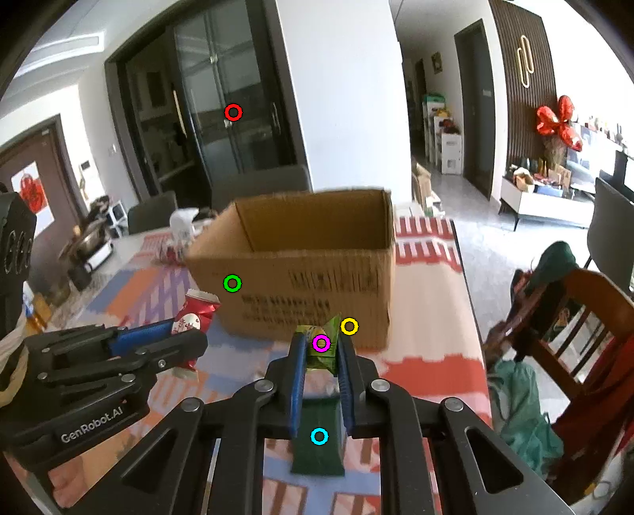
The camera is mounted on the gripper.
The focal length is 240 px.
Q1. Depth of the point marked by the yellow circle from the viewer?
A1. approximately 26.1 centimetres

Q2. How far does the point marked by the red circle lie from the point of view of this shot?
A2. approximately 126.1 centimetres

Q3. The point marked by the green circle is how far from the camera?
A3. approximately 25.5 centimetres

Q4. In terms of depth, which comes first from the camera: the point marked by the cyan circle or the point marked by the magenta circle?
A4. the point marked by the magenta circle

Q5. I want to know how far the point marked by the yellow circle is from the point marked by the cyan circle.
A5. approximately 12.3 centimetres

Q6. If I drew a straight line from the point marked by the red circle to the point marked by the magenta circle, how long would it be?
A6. approximately 167.3 centimetres

